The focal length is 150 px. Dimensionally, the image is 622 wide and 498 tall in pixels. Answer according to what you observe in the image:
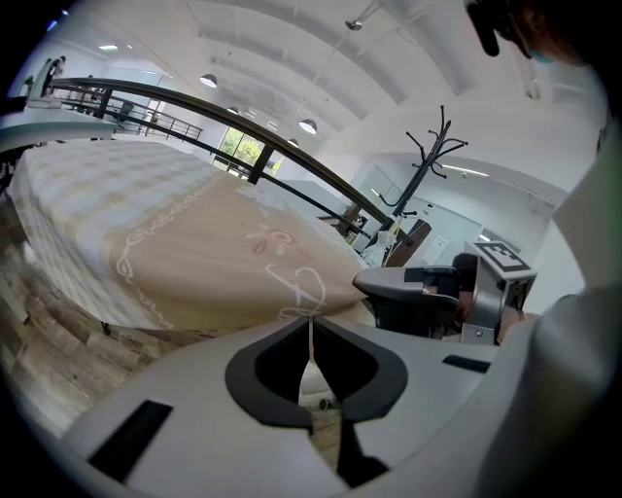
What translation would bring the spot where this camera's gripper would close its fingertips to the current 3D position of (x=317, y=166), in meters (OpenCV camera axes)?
(0.031, -0.561, 0.738)

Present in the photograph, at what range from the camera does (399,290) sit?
0.361ft

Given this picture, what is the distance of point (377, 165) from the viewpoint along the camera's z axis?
336.0 centimetres

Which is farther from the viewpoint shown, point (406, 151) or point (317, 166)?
point (406, 151)

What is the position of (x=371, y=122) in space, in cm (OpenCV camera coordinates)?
(159.9, -332.8, 300.7)

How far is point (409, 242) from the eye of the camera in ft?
4.738

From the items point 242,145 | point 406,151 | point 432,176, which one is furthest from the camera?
point 242,145

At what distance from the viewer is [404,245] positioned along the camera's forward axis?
1501mm

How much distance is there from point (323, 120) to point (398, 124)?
2960 millimetres

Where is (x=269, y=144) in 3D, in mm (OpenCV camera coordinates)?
(-234, -586, 714)

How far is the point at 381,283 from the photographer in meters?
0.125

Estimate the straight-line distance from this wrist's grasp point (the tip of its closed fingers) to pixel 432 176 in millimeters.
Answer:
4272

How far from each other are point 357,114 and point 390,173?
205.1cm

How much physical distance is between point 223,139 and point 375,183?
6.140 m

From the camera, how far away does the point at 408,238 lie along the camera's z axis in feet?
4.622

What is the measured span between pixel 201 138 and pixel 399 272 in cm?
794.9

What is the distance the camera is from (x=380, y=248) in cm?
74.7

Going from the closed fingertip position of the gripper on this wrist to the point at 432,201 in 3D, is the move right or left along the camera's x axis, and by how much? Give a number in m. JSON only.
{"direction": "right", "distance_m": 3.129}

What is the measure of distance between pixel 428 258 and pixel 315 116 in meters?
5.453

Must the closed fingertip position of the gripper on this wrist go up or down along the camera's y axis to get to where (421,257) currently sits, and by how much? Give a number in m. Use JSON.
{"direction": "down", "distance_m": 0.164}

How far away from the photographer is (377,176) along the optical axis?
11.689 feet

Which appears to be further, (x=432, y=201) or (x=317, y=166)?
(x=432, y=201)

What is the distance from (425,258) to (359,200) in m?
2.973

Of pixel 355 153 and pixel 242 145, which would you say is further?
pixel 242 145

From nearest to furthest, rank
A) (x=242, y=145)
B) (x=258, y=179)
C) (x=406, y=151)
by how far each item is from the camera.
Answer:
1. (x=258, y=179)
2. (x=406, y=151)
3. (x=242, y=145)

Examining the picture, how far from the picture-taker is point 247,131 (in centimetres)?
65.7

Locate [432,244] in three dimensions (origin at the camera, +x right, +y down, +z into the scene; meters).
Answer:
(2.781, -0.077, 2.792)
